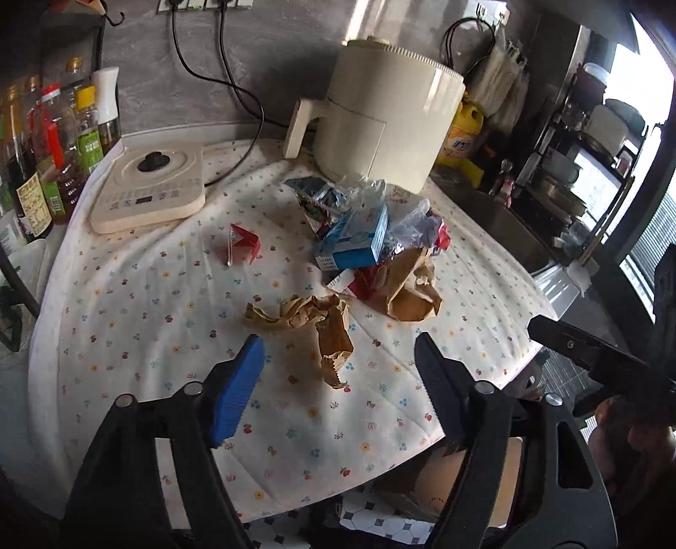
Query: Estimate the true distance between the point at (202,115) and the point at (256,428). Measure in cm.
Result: 53.1 cm
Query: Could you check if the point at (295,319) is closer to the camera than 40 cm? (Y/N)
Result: Y
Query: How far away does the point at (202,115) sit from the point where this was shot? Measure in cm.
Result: 39.9 cm
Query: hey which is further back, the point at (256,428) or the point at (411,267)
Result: the point at (411,267)
